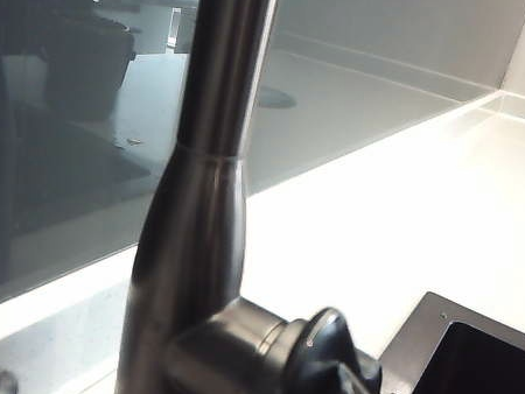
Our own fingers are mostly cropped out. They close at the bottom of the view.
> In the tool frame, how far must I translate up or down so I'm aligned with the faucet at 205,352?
5.7 centimetres down.
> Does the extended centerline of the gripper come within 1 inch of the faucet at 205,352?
No.
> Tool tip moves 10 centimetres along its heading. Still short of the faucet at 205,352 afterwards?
No.
